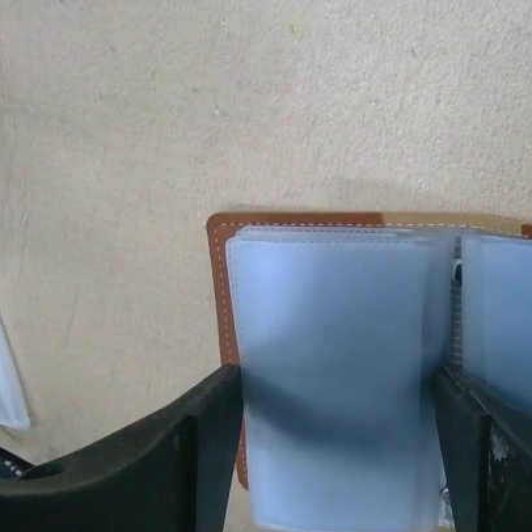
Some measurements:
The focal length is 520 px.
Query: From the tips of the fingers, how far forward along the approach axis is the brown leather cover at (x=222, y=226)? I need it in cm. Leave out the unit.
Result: 4.9
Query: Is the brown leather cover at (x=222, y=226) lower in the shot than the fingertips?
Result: no
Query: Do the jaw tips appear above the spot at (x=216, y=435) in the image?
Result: yes
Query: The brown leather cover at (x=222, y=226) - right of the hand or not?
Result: no
